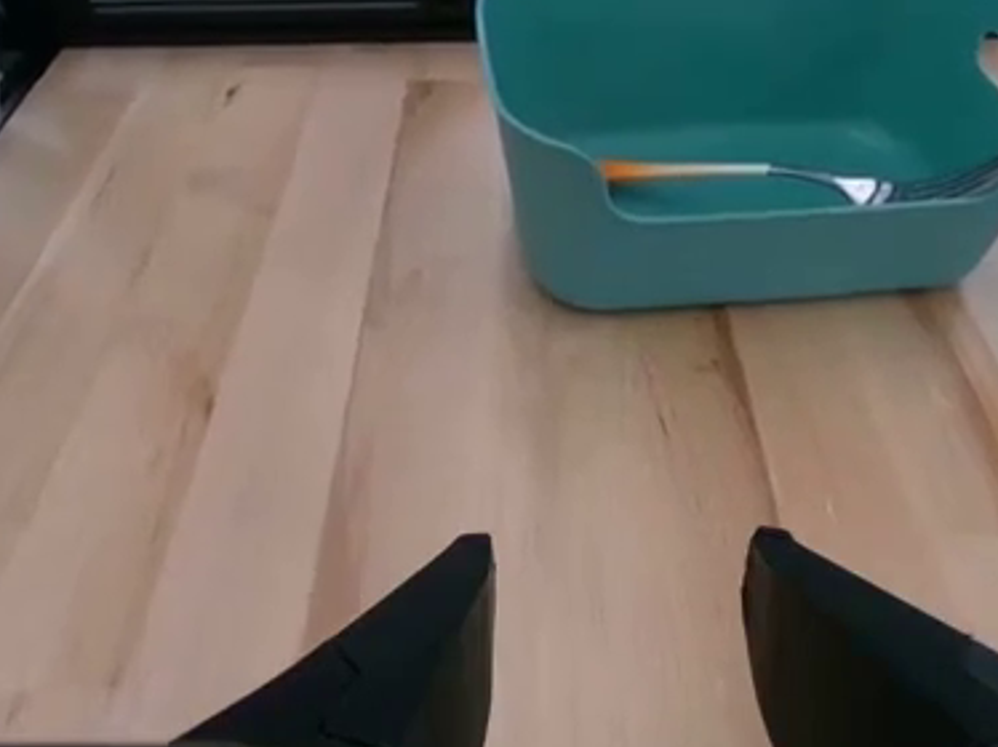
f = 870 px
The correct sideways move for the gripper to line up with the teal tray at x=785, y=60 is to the right.
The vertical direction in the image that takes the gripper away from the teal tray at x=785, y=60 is down.
